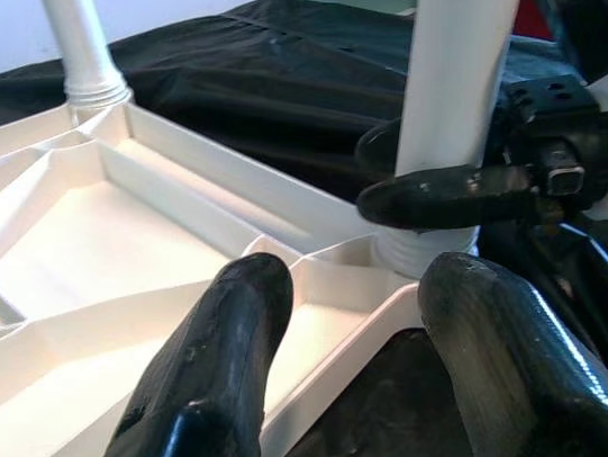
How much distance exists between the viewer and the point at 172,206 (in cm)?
30.2

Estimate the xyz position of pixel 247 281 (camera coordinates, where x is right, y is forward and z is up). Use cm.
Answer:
(-1.0, 8.1, -1.0)

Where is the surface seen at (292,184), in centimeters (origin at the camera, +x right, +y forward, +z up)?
(-0.6, 28.4, 2.7)

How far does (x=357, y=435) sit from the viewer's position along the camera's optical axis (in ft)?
0.626

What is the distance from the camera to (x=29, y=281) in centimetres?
26.0

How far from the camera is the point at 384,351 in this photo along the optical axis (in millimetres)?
219

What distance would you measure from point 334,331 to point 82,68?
297 millimetres

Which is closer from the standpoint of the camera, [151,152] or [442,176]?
[442,176]

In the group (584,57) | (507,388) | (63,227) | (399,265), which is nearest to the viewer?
(507,388)

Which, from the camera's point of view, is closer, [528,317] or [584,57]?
[528,317]

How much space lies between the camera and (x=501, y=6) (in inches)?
6.58

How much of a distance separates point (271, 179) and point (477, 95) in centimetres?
14.7

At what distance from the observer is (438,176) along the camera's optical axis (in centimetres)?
18.9

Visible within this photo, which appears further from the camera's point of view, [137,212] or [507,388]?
[137,212]

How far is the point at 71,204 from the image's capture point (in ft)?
1.058

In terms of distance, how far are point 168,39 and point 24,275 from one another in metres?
0.457

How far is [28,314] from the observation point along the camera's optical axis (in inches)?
9.34

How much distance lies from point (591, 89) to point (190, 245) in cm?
22.5

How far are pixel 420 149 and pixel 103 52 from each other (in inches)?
11.60

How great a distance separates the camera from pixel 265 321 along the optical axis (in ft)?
0.255

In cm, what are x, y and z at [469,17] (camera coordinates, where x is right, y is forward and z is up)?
(6.2, 16.9, 7.9)

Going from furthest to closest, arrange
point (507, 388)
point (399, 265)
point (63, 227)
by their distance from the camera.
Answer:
point (63, 227)
point (399, 265)
point (507, 388)

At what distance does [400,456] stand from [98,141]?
0.294 m
